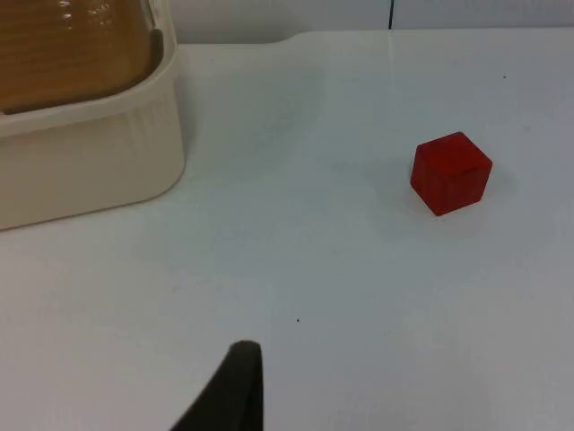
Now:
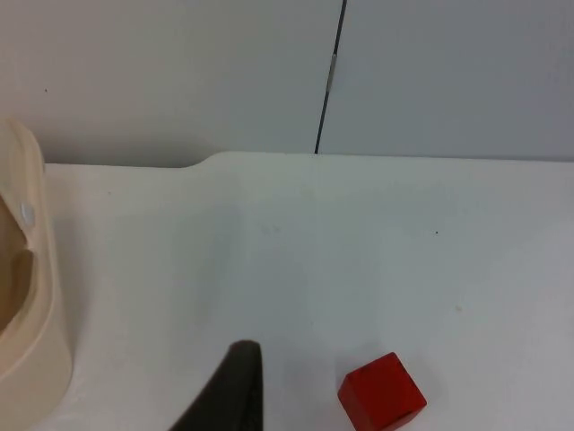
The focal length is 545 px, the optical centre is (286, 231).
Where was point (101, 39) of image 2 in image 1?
out of view
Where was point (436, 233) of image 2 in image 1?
[505, 78]
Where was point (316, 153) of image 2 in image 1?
[390, 29]
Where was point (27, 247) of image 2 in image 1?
[156, 27]
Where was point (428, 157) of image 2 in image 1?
[497, 28]
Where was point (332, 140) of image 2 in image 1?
[405, 13]
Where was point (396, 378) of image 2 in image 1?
[463, 147]
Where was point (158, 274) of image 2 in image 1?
[253, 110]
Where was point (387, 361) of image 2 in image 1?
[455, 136]
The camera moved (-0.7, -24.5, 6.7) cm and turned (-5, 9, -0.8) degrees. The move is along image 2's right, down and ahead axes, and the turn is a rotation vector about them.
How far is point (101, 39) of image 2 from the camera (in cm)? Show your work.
Same point in image 1: out of view, so can't triangulate
Depth by eye ≈ 53.2 cm
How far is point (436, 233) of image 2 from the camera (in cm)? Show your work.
Same point in image 1: (505, 78)
Lens distortion: small
With the camera's turn undone = (505, 78) rotated by (5, -9, 0.8) degrees = (418, 37)
Disparity in y = 37 − 233 = -196 px
Pixels from centre = 37 − 231 = -194 px
Depth = (focal length × move down − pixels from centre × move ahead) ÷ disparity = (545 × (-24.5) − (-194) × 6.7) ÷ (-196) = (-13352.5 − (-1299.8)) ÷ (-196) = -12052.7 ÷ (-196) = 61.5 cm
